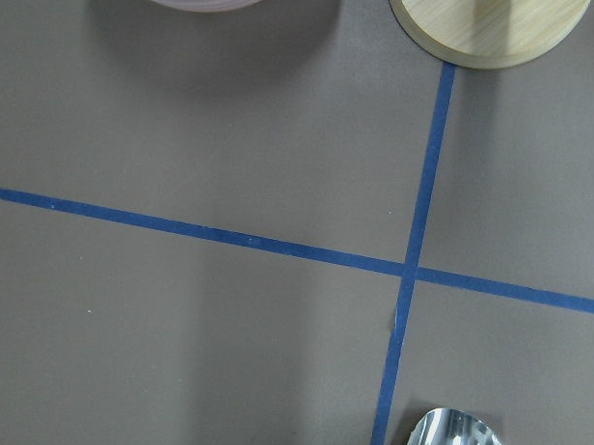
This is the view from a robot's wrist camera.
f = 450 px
The distance from the surface at (311,23) to the surface at (111,306) is 10.8 inches.
The camera depth at the surface at (20,127) is 14.3 inches.
Relative to the camera, the surface at (107,65) sits at a depth of 14.1 inches.
